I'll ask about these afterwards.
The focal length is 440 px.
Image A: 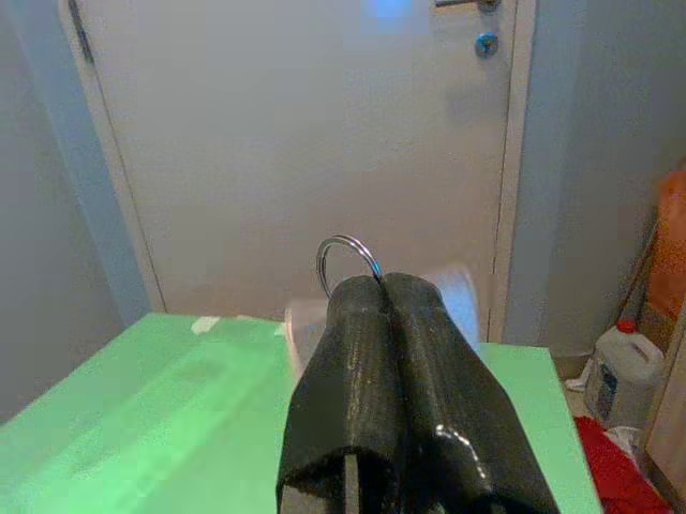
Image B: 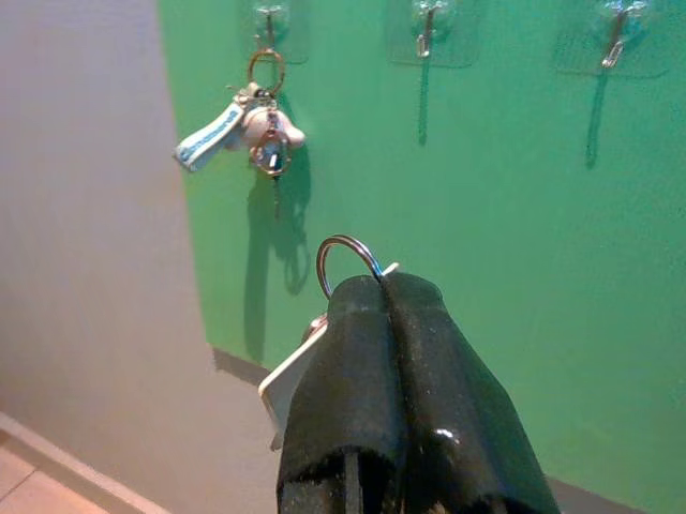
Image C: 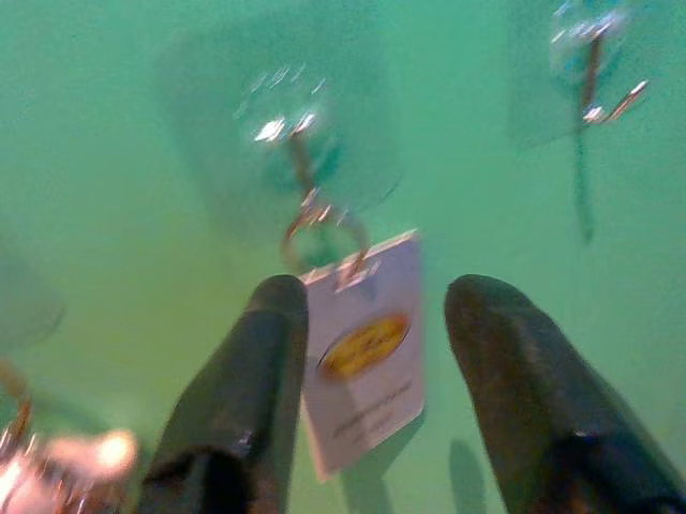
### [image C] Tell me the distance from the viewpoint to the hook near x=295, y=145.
0.109 metres.

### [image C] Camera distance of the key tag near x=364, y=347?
0.141 metres.

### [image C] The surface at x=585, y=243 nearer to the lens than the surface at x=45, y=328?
No.

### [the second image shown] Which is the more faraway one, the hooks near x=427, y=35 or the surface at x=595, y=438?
The surface at x=595, y=438.

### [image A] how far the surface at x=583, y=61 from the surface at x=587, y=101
0.079 metres.

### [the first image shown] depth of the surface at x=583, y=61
0.870 metres.

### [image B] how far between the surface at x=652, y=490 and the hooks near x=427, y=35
0.329 metres.

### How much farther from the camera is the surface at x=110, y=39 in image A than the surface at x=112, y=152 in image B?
0.508 metres.

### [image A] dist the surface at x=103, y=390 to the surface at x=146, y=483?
0.162 metres.

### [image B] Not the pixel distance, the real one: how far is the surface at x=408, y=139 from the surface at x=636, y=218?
0.127 metres.

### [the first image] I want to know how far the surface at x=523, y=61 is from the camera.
0.866 metres.

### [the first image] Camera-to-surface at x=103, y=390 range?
0.509 metres.

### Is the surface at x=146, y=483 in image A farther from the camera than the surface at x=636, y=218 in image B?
Yes.

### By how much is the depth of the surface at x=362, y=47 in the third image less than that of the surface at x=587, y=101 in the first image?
0.797 metres.

